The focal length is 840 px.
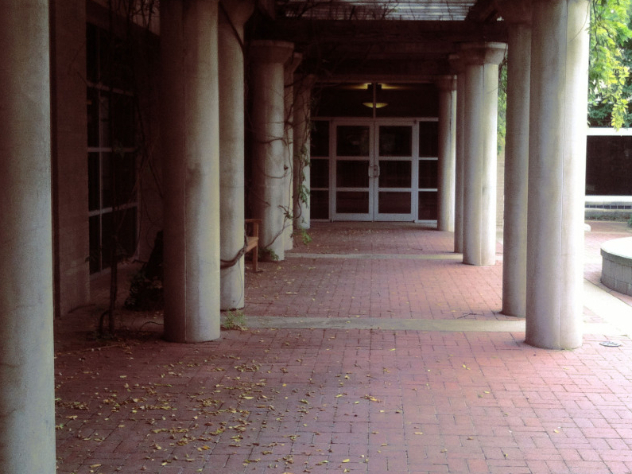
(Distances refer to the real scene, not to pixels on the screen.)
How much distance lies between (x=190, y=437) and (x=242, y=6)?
5.88 meters

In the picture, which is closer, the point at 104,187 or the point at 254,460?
the point at 254,460

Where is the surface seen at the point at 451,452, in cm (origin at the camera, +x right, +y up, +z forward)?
(86, -137, 531)

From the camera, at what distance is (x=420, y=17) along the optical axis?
48.3 feet

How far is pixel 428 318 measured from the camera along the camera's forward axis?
9.64 metres

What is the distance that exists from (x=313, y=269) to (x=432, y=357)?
19.9 feet

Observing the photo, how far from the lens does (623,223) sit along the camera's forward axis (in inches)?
898

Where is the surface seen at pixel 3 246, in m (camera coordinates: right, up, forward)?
(-1.37, -0.04, 3.80)

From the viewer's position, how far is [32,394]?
12.9 feet

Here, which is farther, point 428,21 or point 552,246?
point 428,21

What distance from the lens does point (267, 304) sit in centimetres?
1056

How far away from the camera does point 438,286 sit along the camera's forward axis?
39.2 ft

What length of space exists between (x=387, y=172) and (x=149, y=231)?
10.7 metres

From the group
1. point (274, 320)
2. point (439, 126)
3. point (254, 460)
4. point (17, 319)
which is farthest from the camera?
point (439, 126)

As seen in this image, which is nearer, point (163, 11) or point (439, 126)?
point (163, 11)

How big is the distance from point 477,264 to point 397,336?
585 centimetres

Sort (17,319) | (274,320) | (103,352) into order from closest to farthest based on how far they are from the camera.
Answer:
(17,319) < (103,352) < (274,320)

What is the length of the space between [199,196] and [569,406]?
13.2 ft

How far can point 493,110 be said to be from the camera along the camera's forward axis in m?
14.0

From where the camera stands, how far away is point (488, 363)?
7561mm

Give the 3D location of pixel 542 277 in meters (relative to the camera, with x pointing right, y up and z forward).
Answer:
(2.22, -0.39, 8.09)

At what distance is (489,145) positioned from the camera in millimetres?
14024

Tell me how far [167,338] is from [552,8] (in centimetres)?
496
